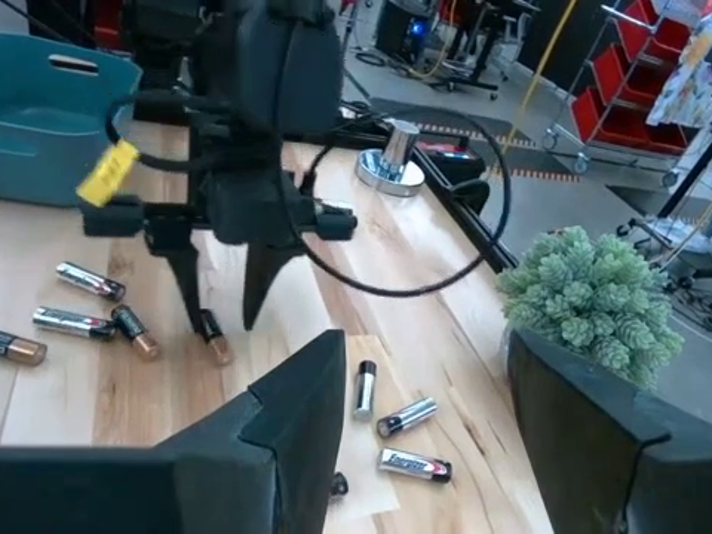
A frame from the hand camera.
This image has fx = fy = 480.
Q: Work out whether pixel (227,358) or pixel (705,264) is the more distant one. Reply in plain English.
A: Pixel (705,264), by depth.
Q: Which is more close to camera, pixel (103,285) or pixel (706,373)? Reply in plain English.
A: Pixel (103,285) is closer to the camera.
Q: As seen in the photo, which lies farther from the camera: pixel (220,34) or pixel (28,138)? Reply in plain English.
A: Pixel (28,138) is the farther one.
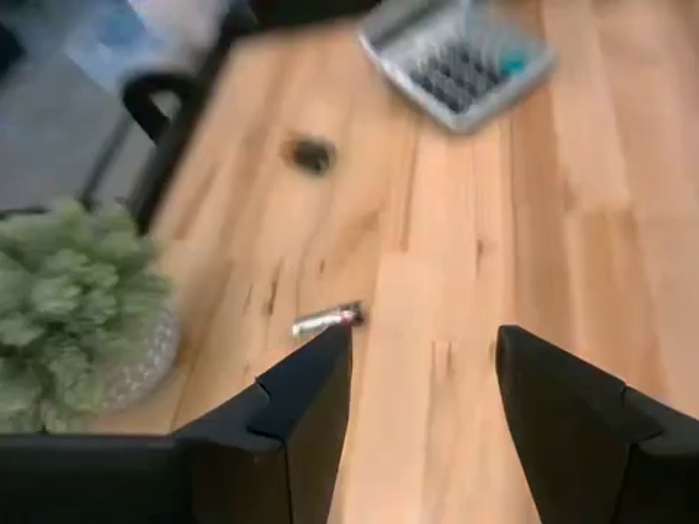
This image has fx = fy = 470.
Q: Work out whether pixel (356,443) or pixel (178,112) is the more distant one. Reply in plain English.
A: Pixel (178,112), by depth.
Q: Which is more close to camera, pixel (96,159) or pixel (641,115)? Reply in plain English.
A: Pixel (641,115) is closer to the camera.
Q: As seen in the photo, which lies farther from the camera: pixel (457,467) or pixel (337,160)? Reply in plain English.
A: Pixel (337,160) is the farther one.
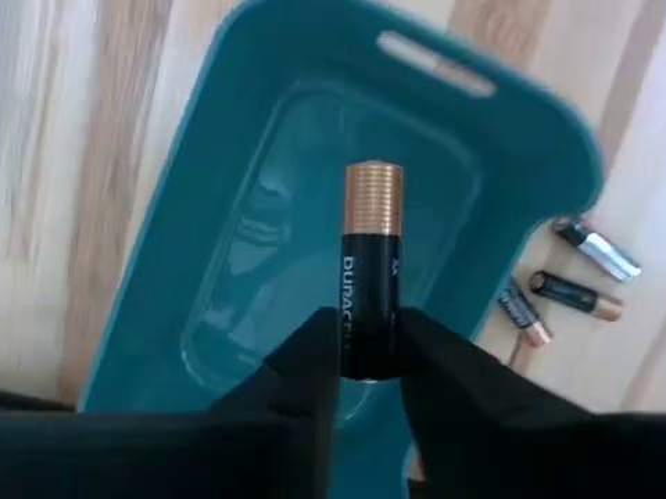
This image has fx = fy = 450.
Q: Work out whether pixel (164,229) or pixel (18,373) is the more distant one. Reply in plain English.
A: Pixel (18,373), by depth.
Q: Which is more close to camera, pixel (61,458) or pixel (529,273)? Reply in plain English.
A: Pixel (61,458) is closer to the camera.
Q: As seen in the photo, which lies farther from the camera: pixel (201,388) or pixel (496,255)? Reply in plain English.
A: Pixel (201,388) is the farther one.
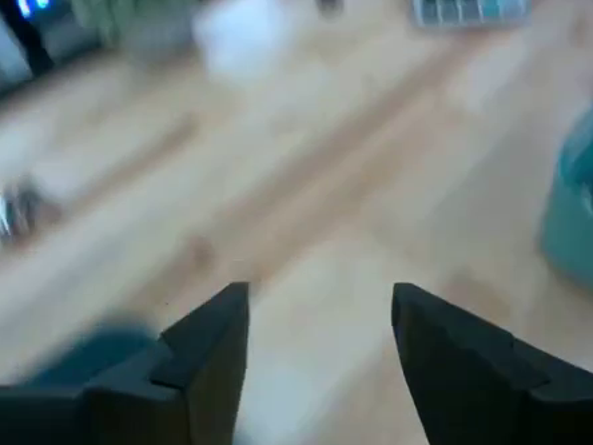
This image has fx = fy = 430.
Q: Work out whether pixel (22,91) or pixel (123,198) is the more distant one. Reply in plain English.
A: Pixel (22,91), by depth.
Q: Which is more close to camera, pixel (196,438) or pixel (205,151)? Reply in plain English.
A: Pixel (196,438) is closer to the camera.
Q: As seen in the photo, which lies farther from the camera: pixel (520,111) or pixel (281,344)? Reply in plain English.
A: Pixel (520,111) is the farther one.
